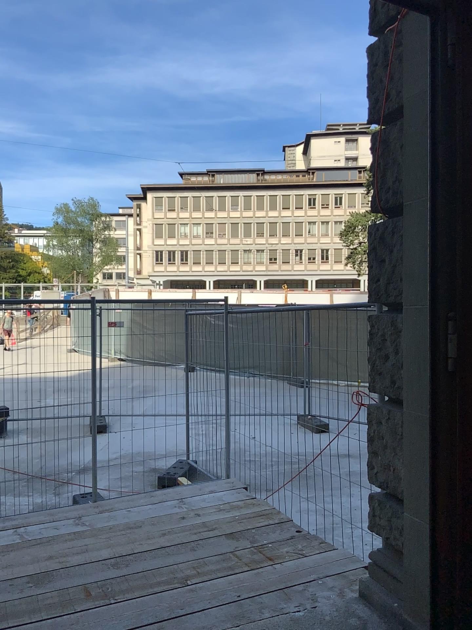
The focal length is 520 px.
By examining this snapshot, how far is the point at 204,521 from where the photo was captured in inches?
158

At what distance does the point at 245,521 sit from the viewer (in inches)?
158

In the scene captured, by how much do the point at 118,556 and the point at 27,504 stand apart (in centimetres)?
136

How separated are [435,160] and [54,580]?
3.10 metres

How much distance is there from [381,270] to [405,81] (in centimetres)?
94

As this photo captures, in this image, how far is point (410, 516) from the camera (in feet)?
7.91

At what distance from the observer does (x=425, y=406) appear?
2123 millimetres

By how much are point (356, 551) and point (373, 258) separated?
8.95 feet

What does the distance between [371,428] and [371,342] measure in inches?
19.4

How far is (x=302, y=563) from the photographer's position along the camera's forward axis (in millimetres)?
3316

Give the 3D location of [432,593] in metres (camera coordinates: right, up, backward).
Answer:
(0.81, -1.17, -2.15)

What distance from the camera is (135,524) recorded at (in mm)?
3961

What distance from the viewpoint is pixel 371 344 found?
2.92 metres

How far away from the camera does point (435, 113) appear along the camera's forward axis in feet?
6.98

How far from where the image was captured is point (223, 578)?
3184 mm

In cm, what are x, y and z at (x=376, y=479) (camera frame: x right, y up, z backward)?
(78, -95, -290)

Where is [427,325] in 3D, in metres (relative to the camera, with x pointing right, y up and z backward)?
(0.77, -0.07, -2.09)
